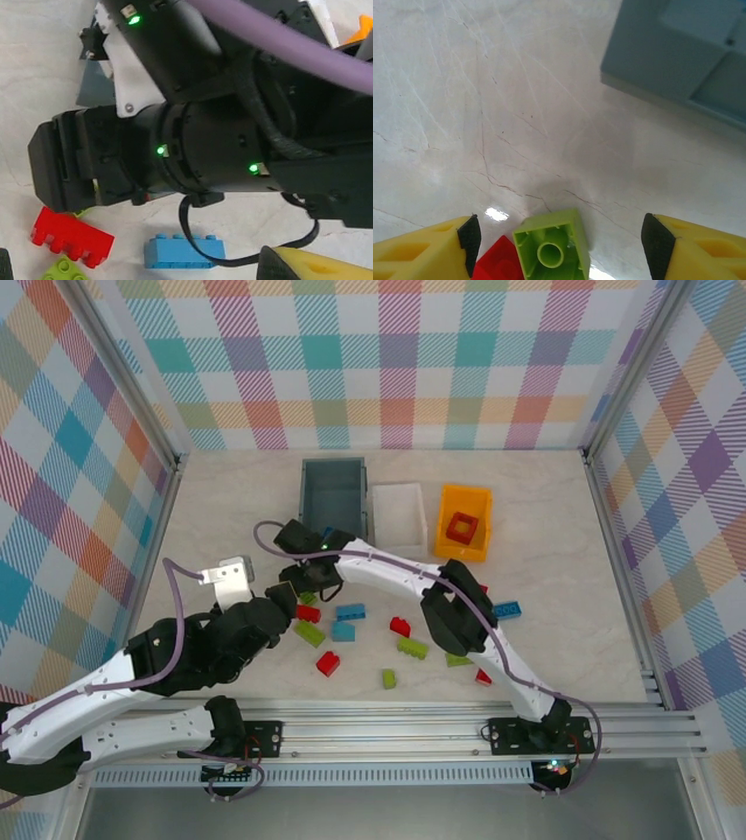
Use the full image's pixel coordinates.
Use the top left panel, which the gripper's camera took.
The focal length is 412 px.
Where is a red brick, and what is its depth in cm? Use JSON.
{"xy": [72, 237], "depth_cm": 32.7}
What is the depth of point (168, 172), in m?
0.23
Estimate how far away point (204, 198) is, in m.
0.24
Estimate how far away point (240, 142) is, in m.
0.18
